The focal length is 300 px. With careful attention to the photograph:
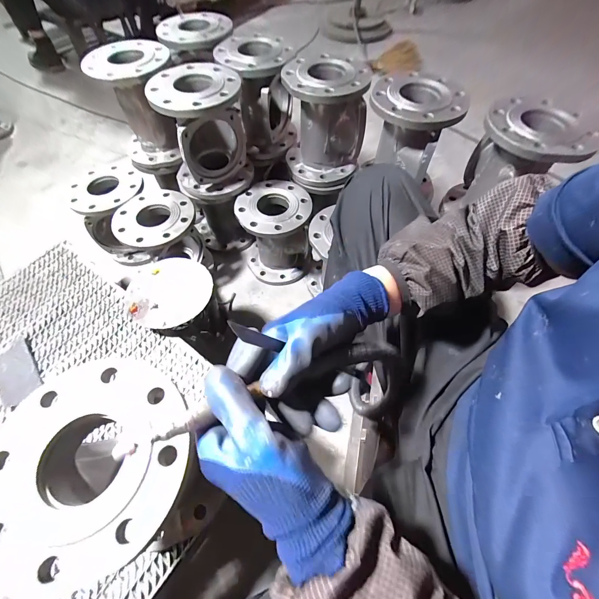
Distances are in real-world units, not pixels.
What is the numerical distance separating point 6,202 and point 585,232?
161.8cm

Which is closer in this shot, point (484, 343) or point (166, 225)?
point (484, 343)

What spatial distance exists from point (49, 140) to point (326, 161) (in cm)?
120.4

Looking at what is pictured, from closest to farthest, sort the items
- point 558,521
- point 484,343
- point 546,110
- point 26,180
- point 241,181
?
point 558,521
point 484,343
point 546,110
point 241,181
point 26,180

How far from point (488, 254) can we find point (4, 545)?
0.517 meters

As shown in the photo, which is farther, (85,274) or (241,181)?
(241,181)

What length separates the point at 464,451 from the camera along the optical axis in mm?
307

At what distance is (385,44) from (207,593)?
6.696ft

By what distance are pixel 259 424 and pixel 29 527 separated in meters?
0.239

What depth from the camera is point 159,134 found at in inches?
31.61

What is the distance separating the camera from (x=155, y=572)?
1.341 feet

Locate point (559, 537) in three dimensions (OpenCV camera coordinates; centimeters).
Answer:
(14.6, 13.4, 16.9)

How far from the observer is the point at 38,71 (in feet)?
5.114

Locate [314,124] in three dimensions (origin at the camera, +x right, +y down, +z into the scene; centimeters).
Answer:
(3.7, -42.2, 72.2)

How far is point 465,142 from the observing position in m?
1.288

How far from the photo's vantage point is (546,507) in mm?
182

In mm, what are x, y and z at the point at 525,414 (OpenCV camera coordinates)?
(162, 83, 215)

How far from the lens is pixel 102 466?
1.309 ft

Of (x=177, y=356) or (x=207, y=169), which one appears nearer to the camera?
(x=177, y=356)

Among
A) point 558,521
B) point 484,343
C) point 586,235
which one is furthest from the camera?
point 484,343

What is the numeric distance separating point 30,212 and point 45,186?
145 millimetres

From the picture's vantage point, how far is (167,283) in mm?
618

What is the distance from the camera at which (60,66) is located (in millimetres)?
1572
